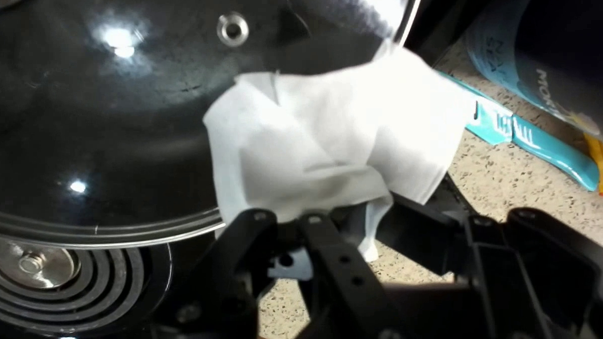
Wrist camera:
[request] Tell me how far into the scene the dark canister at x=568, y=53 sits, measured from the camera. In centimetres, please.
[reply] 15.8
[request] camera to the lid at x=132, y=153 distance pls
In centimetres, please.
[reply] 18.5
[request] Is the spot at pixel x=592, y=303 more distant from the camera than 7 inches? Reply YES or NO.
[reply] NO.
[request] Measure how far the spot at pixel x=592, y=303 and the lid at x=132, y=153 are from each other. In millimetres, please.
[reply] 188
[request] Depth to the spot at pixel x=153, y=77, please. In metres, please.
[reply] 0.187
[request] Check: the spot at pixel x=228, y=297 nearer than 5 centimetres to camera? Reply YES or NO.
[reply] NO.
